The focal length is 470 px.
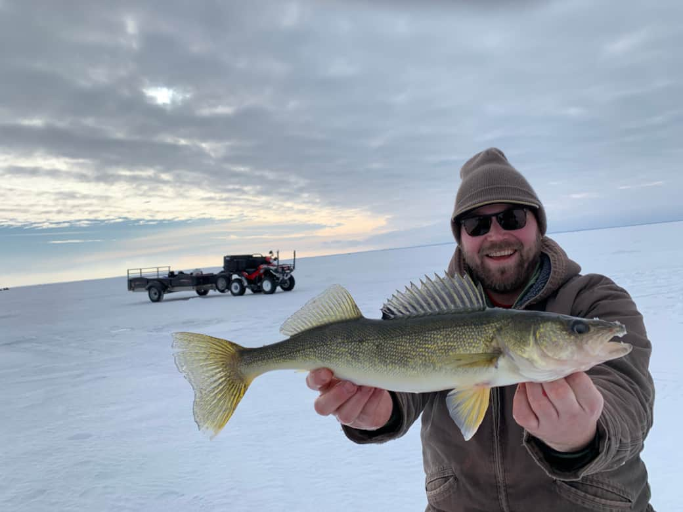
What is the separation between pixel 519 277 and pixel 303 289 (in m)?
16.8

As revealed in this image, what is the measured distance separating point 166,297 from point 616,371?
70.4 feet

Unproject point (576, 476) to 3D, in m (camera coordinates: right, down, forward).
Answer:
(0.86, 0.81, 1.71)

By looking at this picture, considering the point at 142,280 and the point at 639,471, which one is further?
the point at 142,280

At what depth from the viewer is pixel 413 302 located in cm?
222

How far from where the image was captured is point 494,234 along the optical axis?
8.57ft

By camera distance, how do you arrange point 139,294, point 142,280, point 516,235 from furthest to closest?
point 139,294, point 142,280, point 516,235

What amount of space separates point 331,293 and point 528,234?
1175mm

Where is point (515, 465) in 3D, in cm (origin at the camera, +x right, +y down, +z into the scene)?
(80, 96, 213)

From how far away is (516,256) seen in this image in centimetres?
258

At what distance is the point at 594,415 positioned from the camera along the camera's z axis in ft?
5.26

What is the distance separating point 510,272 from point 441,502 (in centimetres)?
124

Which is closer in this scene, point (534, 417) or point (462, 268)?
point (534, 417)

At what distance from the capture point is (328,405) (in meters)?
2.18

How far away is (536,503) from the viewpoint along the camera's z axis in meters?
2.08

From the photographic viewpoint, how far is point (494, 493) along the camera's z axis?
2.16m

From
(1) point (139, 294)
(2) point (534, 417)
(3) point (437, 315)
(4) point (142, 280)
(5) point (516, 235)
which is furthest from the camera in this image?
(1) point (139, 294)

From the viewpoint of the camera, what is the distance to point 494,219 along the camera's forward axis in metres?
2.62

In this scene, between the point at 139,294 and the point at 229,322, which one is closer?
the point at 229,322

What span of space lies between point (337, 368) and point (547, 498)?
1095 mm

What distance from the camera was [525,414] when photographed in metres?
1.63

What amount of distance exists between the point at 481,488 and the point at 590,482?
47 centimetres

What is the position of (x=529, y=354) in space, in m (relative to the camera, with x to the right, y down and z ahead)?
(0.70, 0.37, 1.74)
